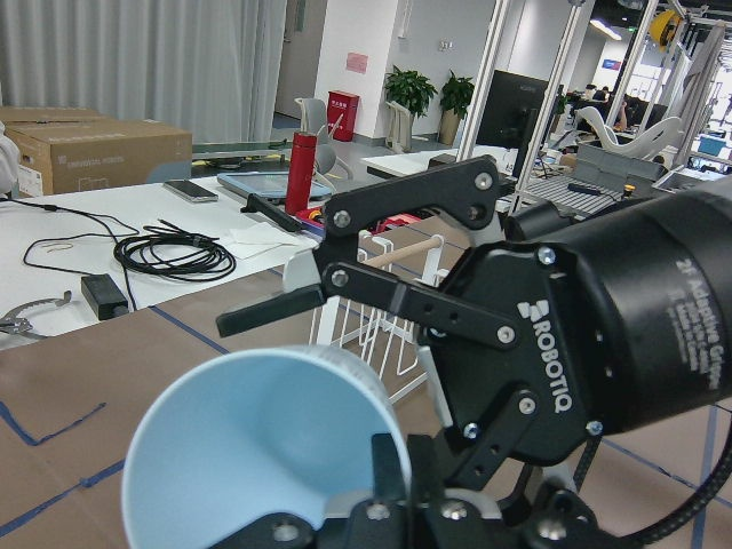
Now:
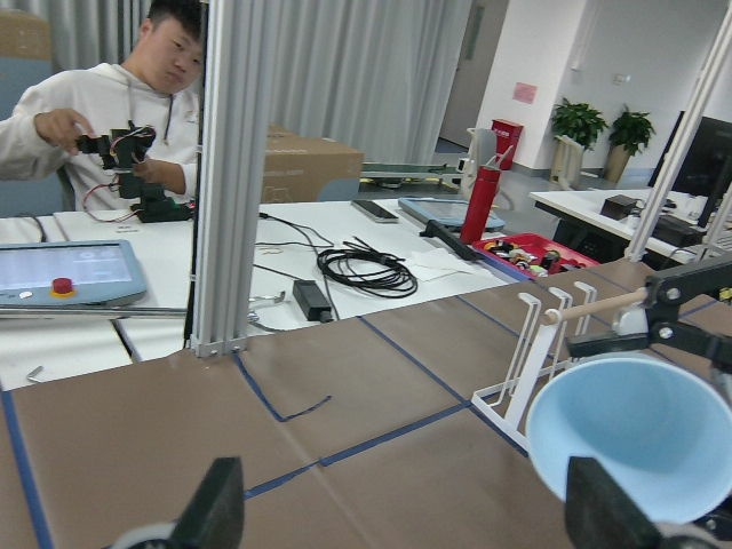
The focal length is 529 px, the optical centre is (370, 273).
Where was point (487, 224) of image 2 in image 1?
[312, 193]
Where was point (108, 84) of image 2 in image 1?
out of view
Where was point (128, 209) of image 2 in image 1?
out of view
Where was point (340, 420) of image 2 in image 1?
[111, 427]
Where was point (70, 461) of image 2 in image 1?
out of view
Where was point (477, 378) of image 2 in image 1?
hidden
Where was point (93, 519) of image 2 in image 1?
out of view
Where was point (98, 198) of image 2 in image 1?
out of view
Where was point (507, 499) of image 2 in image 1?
hidden
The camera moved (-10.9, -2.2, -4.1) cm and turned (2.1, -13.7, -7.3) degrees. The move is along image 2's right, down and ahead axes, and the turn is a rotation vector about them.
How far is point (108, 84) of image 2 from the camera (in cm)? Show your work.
Match in image 1: out of view, so can't triangulate
Depth ≈ 118.2 cm
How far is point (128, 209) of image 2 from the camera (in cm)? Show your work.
Match in image 1: out of view, so can't triangulate
Depth ≈ 115.6 cm
